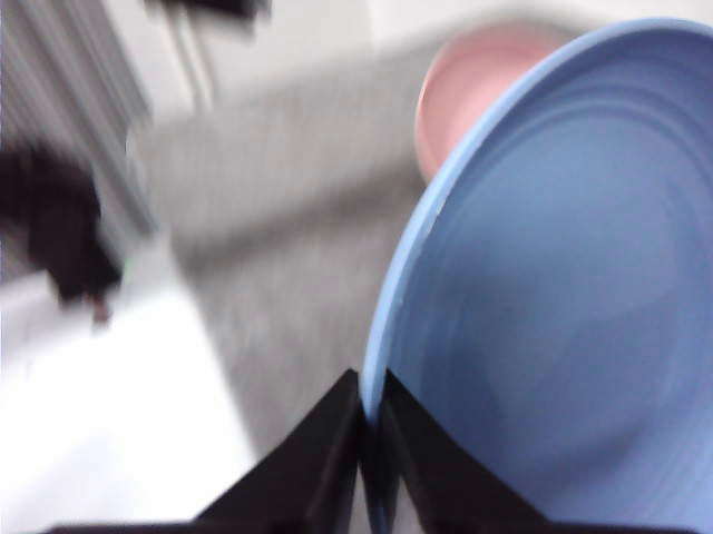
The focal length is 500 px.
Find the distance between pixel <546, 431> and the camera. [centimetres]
15.8 cm
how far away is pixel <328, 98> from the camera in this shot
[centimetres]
78.5 cm
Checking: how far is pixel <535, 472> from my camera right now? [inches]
6.3 in
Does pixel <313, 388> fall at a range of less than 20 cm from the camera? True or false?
false
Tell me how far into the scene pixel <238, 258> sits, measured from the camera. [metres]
0.525 m
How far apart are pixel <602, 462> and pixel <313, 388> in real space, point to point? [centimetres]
25.8 cm
